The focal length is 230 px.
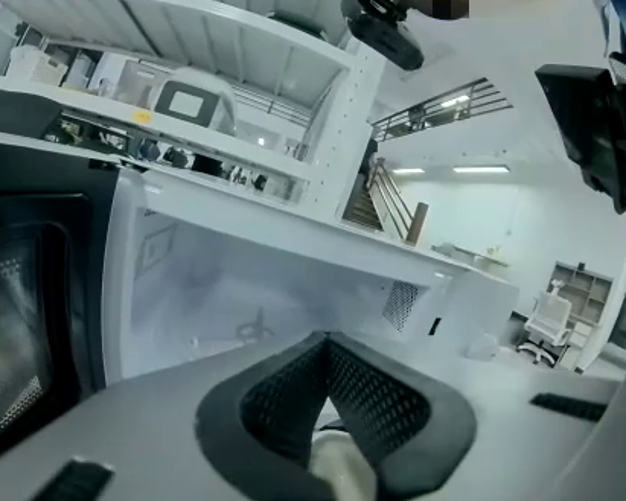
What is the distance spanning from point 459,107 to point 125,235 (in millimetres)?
4819

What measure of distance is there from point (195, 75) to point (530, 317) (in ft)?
12.865

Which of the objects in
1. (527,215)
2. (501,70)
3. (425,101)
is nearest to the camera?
(501,70)

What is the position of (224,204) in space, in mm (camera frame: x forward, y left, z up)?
(160, 65, 32)

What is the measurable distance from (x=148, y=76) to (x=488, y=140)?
437.0cm

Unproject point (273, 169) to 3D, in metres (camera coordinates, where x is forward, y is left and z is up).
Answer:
(0.685, 0.125, 0.250)

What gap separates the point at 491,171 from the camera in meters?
3.329

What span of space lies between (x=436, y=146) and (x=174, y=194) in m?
5.052

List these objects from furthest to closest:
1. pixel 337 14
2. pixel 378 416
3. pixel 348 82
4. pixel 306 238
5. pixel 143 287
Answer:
pixel 337 14 → pixel 348 82 → pixel 143 287 → pixel 306 238 → pixel 378 416

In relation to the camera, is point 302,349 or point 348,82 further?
point 348,82

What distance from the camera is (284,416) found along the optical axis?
79 mm

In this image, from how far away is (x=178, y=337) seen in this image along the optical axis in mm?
267

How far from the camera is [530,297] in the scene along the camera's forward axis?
254.9cm

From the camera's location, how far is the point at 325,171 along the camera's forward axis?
27.28 inches

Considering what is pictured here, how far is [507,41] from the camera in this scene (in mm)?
1149

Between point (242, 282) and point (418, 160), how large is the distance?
533.6cm

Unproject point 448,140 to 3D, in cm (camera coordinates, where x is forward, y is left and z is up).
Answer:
(358.4, -252.3, 199.9)

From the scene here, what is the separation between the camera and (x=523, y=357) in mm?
2097

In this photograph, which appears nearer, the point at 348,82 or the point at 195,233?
the point at 195,233

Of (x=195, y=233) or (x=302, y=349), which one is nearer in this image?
(x=302, y=349)

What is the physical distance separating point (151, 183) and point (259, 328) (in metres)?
0.279

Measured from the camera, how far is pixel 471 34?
1.142m

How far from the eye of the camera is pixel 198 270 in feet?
1.371
